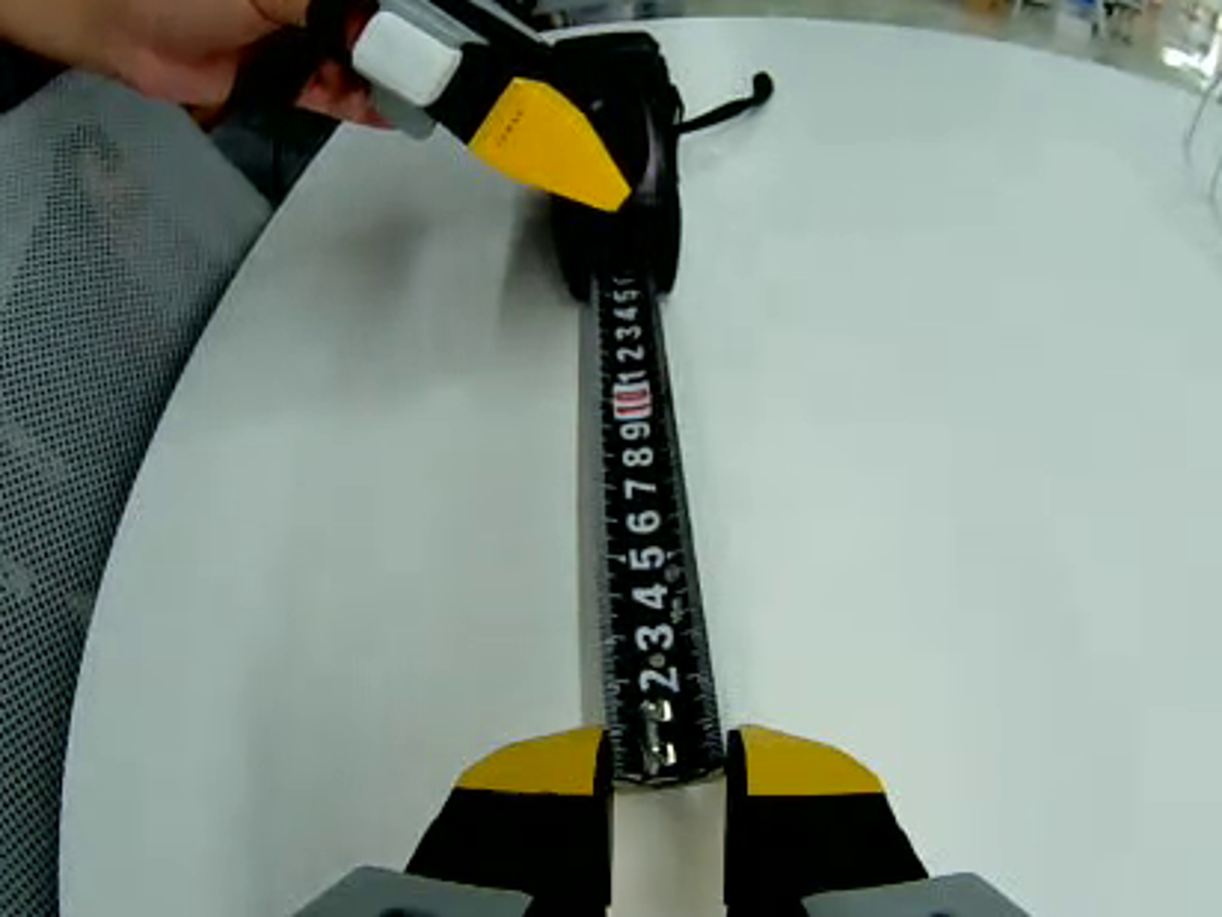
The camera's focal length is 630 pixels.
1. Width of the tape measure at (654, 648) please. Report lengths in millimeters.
Approximately 22 mm.
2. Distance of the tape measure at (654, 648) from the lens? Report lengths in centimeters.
Approximately 11.9 cm.
